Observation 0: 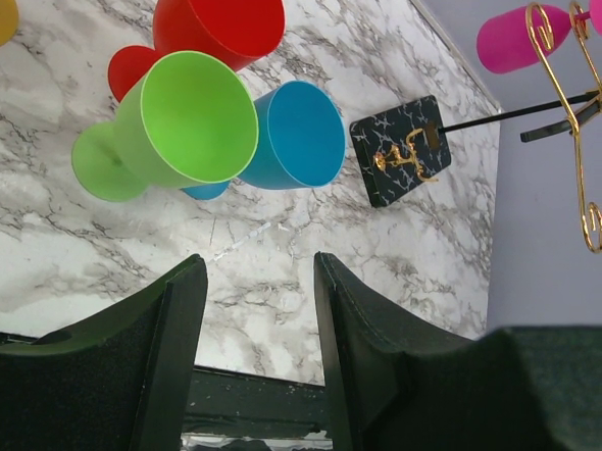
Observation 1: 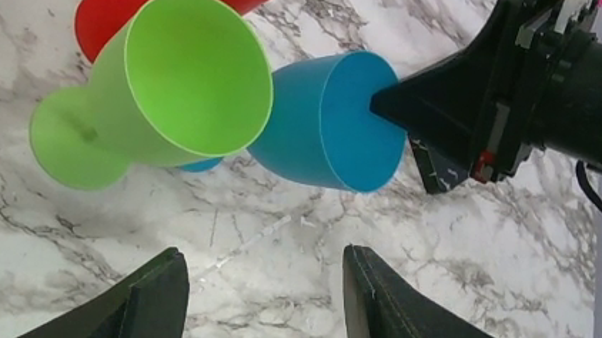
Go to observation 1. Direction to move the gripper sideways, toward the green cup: left.
